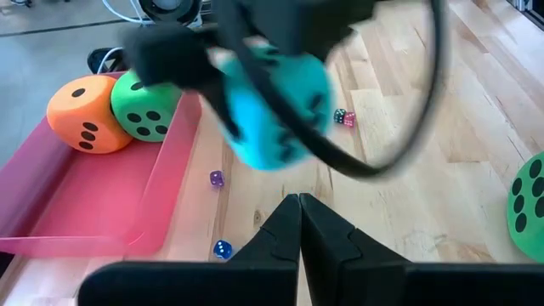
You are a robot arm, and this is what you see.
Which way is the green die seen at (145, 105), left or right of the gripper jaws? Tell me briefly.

The green die seen at (145, 105)? left.

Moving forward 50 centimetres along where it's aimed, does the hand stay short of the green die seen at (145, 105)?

no

